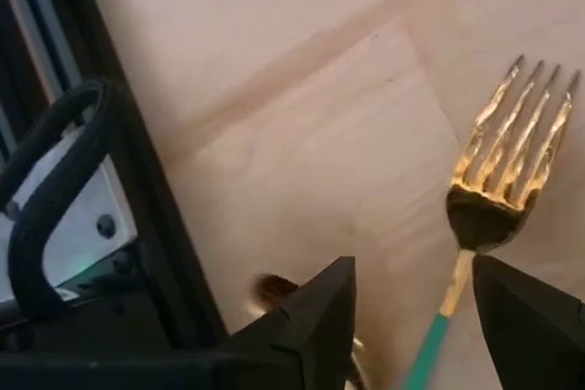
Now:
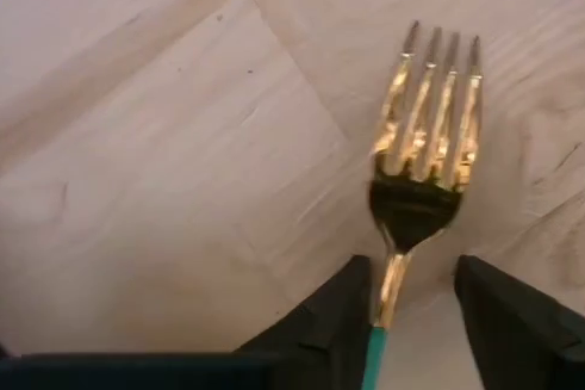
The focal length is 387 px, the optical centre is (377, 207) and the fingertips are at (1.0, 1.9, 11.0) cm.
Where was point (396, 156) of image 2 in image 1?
[478, 168]
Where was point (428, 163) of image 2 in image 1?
[504, 179]
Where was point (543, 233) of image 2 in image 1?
out of view
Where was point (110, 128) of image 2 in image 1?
[287, 112]
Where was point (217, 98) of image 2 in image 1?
[362, 98]
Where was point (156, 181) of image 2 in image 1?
[308, 156]
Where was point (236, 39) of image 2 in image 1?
[385, 54]
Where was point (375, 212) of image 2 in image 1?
[450, 214]
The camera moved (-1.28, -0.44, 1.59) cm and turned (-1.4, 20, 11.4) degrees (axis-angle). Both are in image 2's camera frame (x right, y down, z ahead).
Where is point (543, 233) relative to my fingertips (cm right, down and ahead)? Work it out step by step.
Match in image 1: out of view, so can't triangulate
Depth ≈ 10.4 cm
Right of the camera = (x - centre x) · depth / focal length = (543 - 377) · 10.4 / 387 = 4.5 cm
Down from the camera = (y - centre y) · depth / focal length = (233 - 207) · 10.4 / 387 = 0.7 cm
Offset = (right, down, depth) - fingertips = (4.5, 0.7, 10.4) - (1.0, 1.9, 11.0) = (3.5, -1.2, -0.6) cm
Between the fingers? maybe
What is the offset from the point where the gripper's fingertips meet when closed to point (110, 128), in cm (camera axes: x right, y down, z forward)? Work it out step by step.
Match in image 1: (287, 112)
Lens distortion: small, but the point shifts too little to triangulate reliably
Depth ≈ 10.1 cm
Right of the camera = (x - centre x) · depth / focal length = (110 - 377) · 10.1 / 387 = -7.0 cm
Down from the camera = (y - centre y) · depth / focal length = (128 - 207) · 10.1 / 387 = -2.1 cm
Offset = (right, down, depth) - fingertips = (-7.0, -2.1, 10.1) - (1.0, 1.9, 11.0) = (-8.0, -4.0, -0.9) cm
Between the fingers? no
